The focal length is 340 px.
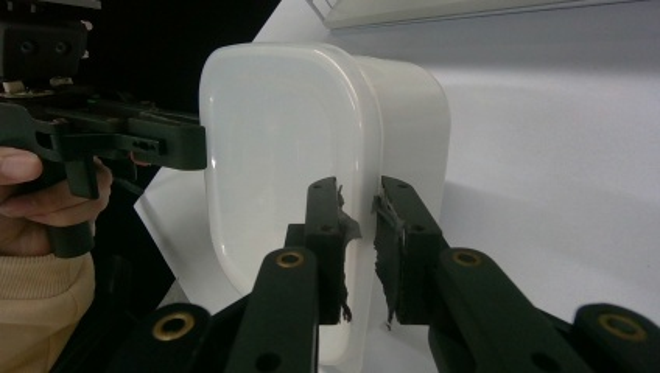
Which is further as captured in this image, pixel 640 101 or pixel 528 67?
pixel 528 67

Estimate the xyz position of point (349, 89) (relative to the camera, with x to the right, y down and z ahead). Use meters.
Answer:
(0.006, -0.027, 0.095)

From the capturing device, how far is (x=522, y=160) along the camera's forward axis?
0.172 meters

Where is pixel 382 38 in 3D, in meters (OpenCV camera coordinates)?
(0.046, -0.129, 0.293)

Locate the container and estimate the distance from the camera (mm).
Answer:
(280, 156), 142 mm

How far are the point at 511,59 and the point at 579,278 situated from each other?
0.133 metres

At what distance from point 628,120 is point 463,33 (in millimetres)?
123

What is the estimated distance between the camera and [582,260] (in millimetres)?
139

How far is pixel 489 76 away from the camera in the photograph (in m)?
0.208

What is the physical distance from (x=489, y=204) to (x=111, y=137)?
0.200 m

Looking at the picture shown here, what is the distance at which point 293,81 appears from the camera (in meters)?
0.116

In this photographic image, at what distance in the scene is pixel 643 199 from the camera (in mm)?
136

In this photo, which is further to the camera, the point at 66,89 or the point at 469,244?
the point at 66,89

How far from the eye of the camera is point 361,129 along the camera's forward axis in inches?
3.74

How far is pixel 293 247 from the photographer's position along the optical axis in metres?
0.072

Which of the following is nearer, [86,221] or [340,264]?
[340,264]

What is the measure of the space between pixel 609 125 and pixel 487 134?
0.175 ft

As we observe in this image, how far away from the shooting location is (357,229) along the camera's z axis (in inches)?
3.84
